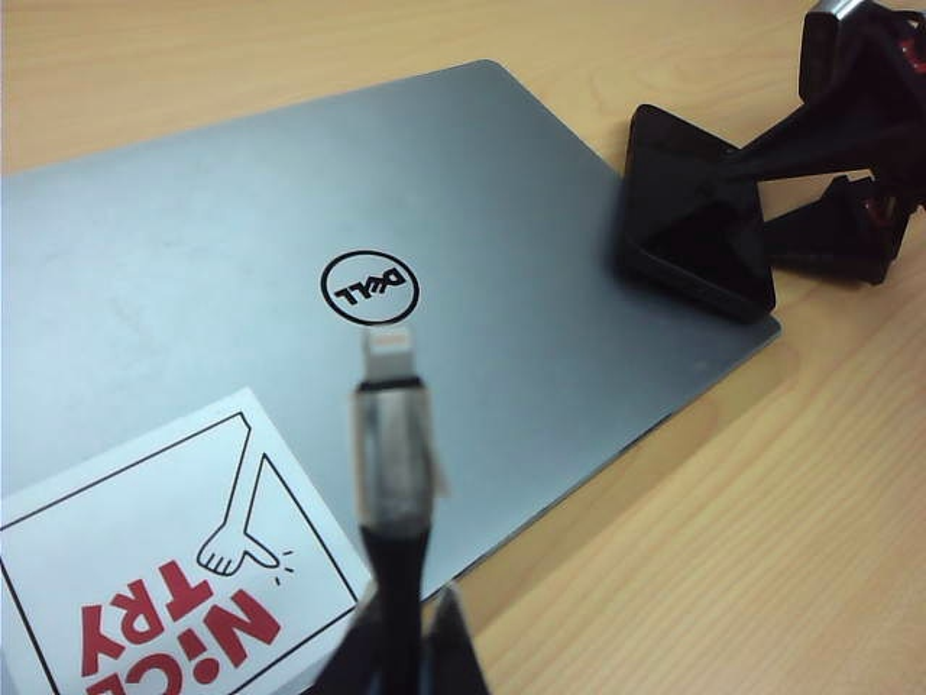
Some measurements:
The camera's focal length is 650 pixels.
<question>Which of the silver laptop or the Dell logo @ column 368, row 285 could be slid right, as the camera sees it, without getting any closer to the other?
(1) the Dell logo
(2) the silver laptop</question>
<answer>1</answer>
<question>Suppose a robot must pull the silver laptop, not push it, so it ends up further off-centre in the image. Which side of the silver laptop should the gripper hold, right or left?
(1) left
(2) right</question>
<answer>1</answer>
